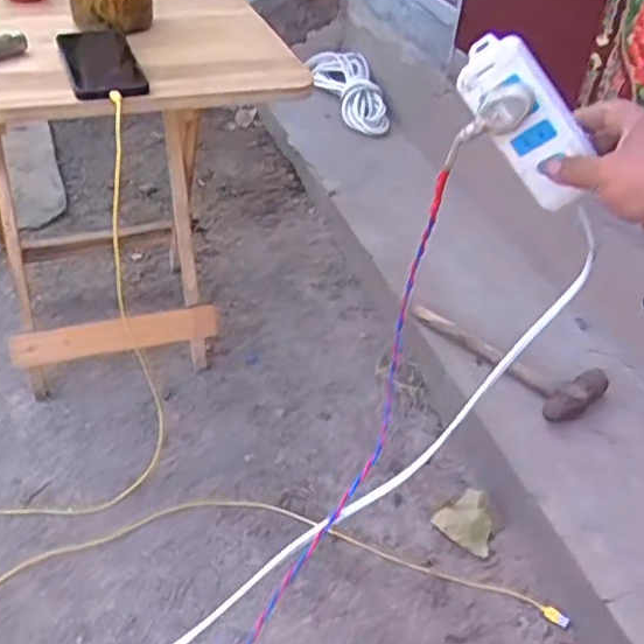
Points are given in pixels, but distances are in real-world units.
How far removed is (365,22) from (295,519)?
129.1 cm

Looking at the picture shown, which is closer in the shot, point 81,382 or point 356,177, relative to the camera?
point 81,382

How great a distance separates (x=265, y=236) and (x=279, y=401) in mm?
463

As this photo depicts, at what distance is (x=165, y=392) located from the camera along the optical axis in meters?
1.10

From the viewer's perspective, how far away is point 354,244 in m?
1.39

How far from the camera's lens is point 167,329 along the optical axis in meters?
1.08

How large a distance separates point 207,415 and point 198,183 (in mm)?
669

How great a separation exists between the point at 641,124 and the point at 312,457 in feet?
2.12

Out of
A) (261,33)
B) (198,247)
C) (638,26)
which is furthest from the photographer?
(198,247)

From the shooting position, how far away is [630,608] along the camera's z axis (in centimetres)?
82.2

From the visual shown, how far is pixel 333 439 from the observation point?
1.10 metres

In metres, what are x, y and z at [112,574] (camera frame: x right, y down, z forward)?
(-0.256, 0.309, 0.884)

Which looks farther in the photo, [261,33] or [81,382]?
[81,382]

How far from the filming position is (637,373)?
1.11 meters

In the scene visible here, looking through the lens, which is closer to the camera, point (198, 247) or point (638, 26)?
point (638, 26)

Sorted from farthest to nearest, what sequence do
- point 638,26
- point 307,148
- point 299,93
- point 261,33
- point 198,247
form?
point 307,148 > point 198,247 > point 638,26 > point 261,33 > point 299,93

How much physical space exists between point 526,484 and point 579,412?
136 mm

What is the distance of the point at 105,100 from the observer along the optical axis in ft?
2.46

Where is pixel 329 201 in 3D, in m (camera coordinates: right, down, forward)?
(0.014, -0.239, 1.480)

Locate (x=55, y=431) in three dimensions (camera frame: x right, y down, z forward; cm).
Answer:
(-38.4, 15.7, 104.3)

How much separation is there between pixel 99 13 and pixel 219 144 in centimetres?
86.9

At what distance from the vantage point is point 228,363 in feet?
3.85

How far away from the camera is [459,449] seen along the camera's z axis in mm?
1076
